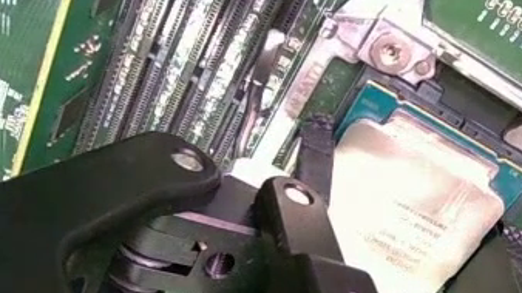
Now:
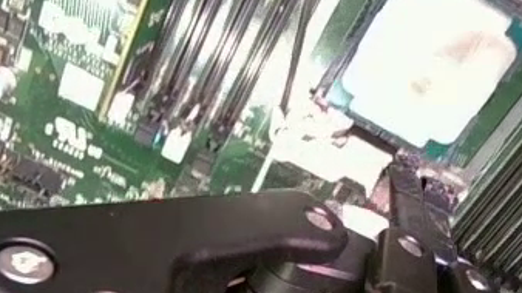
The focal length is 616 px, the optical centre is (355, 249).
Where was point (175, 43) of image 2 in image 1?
hidden
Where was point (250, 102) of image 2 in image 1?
hidden
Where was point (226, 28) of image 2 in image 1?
hidden
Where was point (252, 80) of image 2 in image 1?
hidden
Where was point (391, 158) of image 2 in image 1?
out of view
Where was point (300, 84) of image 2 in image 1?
hidden
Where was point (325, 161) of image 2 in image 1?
out of view
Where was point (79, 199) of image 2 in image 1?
out of view
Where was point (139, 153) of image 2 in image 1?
out of view
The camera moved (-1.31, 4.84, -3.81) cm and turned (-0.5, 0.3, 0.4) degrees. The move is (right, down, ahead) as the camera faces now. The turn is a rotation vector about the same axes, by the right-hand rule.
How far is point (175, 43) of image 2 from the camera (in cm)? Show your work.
Match in image 1: hidden, so can't triangulate
Depth by eye ≈ 19.2 cm
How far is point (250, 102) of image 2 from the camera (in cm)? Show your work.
Match in image 1: hidden, so can't triangulate
Depth by eye ≈ 20.5 cm
